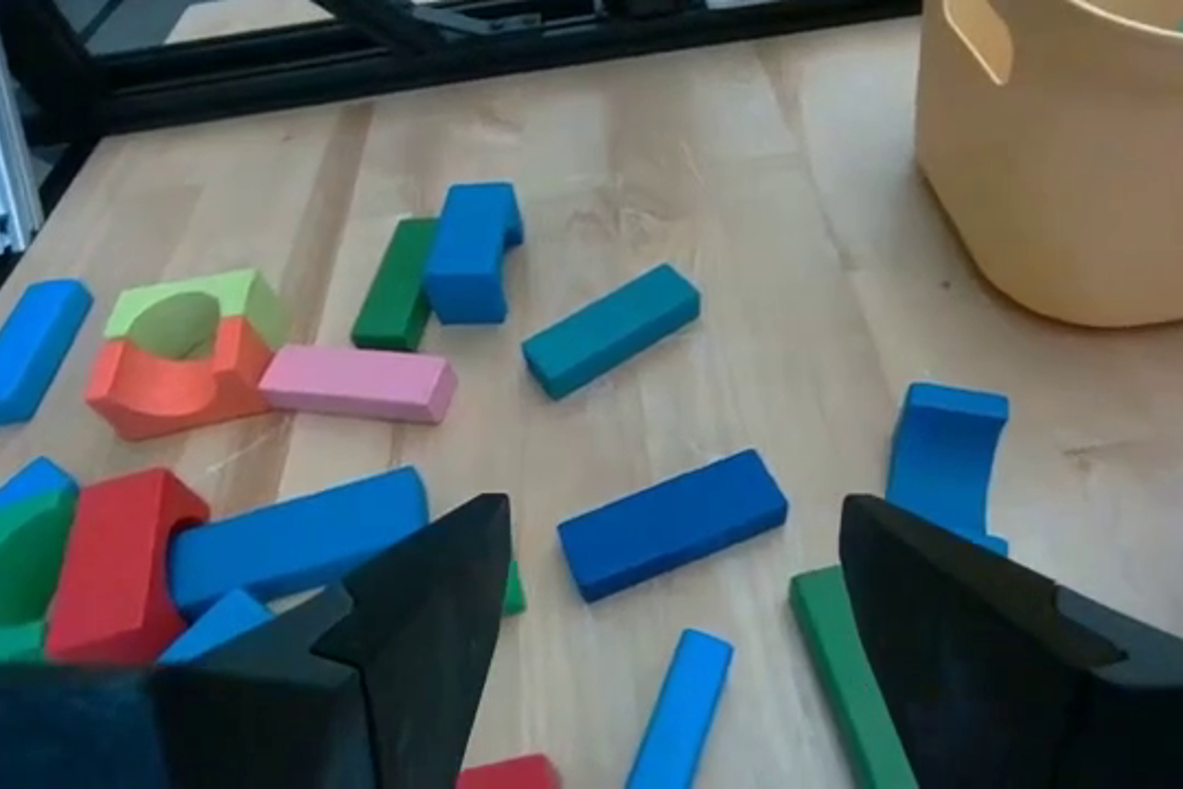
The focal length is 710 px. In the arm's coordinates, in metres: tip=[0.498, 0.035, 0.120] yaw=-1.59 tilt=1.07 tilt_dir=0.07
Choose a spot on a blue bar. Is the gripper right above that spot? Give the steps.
Blue bar: at (684, 711)
Spot straight below the gripper: (715, 711)
Offset right in the image ≈ -0.007 m
Offset up in the image ≈ 0.000 m
Image right, in the arm's axes = (cos(yaw), sin(yaw)) = (cos(-1.59), sin(-1.59)) = (-0.019, -1.000)
Image up, in the arm's axes = (-sin(yaw), cos(yaw)) = (1.000, -0.019)
Move = offset right × image right + offset up × image up = -0.007 × (-0.019, -1.000) + 0.000 × (1.000, -0.019) = (0.000, 0.007) m
New position = tip + move = (0.498, 0.035) + (0.000, 0.007) = (0.498, 0.042) m
Distance to move = √(0.000² + 0.007²) = 0.007 m
Lined up (within 0.02 m)? 0.007 < 0.02, so yes
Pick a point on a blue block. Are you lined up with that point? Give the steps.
Blue block: at (704, 511)
Spot straight below the gripper: (715, 711)
Offset right in the image ≈ 0.002 m
Offset up in the image ≈ 0.063 m
Image right, in the arm's axes = (cos(yaw), sin(yaw)) = (cos(-1.59), sin(-1.59)) = (-0.019, -1.000)
Image up, in the arm's axes = (-sin(yaw), cos(yaw)) = (1.000, -0.019)
Move = offset right × image right + offset up × image up = 0.002 × (-0.019, -1.000) + 0.063 × (1.000, -0.019) = (0.063, -0.003) m
New position = tip + move = (0.498, 0.035) + (0.063, -0.003) = (0.561, 0.032) m
Distance to move = √(0.063² + (-0.003)²) = 0.063 m
Lined up (within 0.02 m)? 0.063 ≥ 0.02, so no
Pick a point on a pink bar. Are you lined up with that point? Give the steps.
Pink bar: at (382, 384)
Spot straight below the gripper: (715, 711)
Offset right in the image ≈ -0.116 m
Offset up in the image ≈ 0.125 m
Image right, in the arm's axes = (cos(yaw), sin(yaw)) = (cos(-1.59), sin(-1.59)) = (-0.019, -1.000)
Image up, in the arm's axes = (-sin(yaw), cos(yaw)) = (1.000, -0.019)
Move = offset right × image right + offset up × image up = -0.116 × (-0.019, -1.000) + 0.125 × (1.000, -0.019) = (0.127, 0.114) m
New position = tip + move = (0.498, 0.035) + (0.127, 0.114) = (0.625, 0.149) m
Distance to move = √(0.127² + 0.114²) = 0.171 m
Lined up (within 0.02 m)? 0.171 ≥ 0.02, so no
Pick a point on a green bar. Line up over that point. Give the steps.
Green bar: at (393, 318)
Spot straight below the gripper: (715, 711)
Offset right in the image ≈ -0.118 m
Offset up in the image ≈ 0.158 m
Image right, in the arm's axes = (cos(yaw), sin(yaw)) = (cos(-1.59), sin(-1.59)) = (-0.019, -1.000)
Image up, in the arm's axes = (-sin(yaw), cos(yaw)) = (1.000, -0.019)
Move = offset right × image right + offset up × image up = -0.118 × (-0.019, -1.000) + 0.158 × (1.000, -0.019) = (0.160, 0.115) m
New position = tip + move = (0.498, 0.035) + (0.160, 0.115) = (0.658, 0.150) m
Distance to move = √(0.160² + 0.115²) = 0.197 m
Lined up before the move (within 0.02 m)? 0.197 ≥ 0.02, so no
